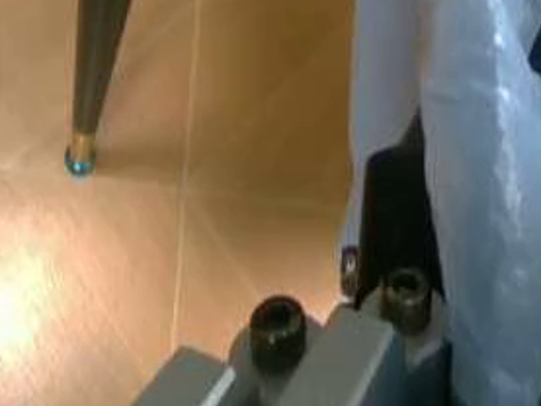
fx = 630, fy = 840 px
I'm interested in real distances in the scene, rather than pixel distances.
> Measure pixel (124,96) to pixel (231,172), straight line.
about 5.9 inches
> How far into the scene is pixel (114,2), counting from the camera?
about 20.5 inches
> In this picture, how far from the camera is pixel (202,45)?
about 34.2 inches
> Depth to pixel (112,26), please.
about 21.7 inches
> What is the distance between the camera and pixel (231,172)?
about 33.5 inches
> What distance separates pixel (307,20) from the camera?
about 35.7 inches
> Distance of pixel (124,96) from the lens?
about 33.0 inches
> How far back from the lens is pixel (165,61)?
about 33.7 inches
